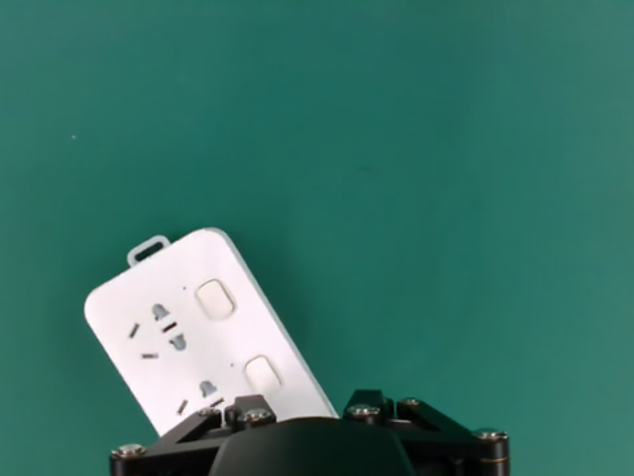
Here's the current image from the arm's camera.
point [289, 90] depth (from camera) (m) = 0.30
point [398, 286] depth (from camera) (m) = 0.31
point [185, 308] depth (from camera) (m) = 0.28
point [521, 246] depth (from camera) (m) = 0.32
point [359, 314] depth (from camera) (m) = 0.31
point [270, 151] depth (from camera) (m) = 0.30
